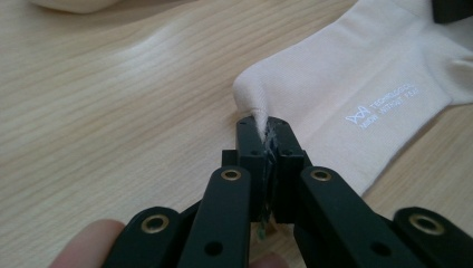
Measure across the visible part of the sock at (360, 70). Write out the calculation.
True span ≈ 8.2 cm
Edges: (325, 28), (413, 133)
Span in pixels = sqrt((413 - 325)^2 + (133 - 28)^2) = 137 px
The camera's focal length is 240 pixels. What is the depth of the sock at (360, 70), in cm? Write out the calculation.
Distance = focal length * true span / span in pixels = 240 * 8.2 / 137 = 14.4 cm
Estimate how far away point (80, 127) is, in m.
0.116
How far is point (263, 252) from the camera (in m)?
0.095
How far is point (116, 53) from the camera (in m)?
0.143
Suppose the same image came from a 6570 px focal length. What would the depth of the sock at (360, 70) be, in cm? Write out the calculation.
Distance = focal length * true span / span in pixels = 6570 * 8.2 / 137 = 393.2 cm
